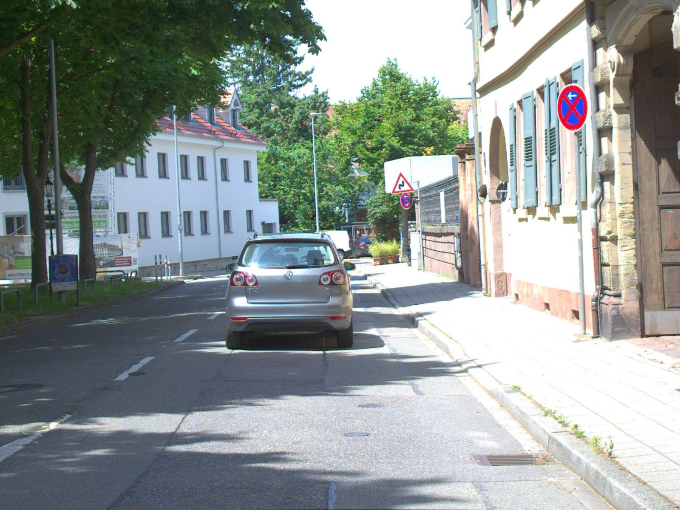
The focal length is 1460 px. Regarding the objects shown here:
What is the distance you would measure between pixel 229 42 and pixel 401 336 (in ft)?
44.9

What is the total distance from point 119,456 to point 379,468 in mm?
1920

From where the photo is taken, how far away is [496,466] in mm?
10143

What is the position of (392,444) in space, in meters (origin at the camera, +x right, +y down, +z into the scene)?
(0.40, 1.43, 11.06)

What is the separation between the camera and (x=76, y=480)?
9.31m

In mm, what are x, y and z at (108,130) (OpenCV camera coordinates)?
(-7428, -3966, 46842)

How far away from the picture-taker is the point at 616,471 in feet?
29.2

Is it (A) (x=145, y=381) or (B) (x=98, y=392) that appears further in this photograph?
(A) (x=145, y=381)

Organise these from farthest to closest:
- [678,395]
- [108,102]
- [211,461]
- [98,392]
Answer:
[108,102]
[98,392]
[678,395]
[211,461]

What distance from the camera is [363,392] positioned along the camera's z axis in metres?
14.6

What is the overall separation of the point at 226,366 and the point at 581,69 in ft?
22.1

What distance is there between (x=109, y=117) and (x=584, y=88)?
28.0 metres

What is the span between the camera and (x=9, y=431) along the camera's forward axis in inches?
474

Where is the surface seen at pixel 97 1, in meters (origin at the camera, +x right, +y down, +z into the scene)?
(-4.88, -5.08, 29.43)

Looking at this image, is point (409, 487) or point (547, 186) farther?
point (547, 186)

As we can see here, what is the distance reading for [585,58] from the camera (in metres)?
20.0

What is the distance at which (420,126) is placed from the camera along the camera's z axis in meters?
72.1

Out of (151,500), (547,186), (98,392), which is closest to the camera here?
(151,500)

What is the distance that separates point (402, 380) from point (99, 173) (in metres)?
35.3

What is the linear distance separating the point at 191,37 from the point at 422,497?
89.0ft

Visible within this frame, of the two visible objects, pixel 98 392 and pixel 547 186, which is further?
pixel 547 186

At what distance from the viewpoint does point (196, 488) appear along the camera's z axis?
9.06 meters

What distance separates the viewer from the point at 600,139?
18748mm
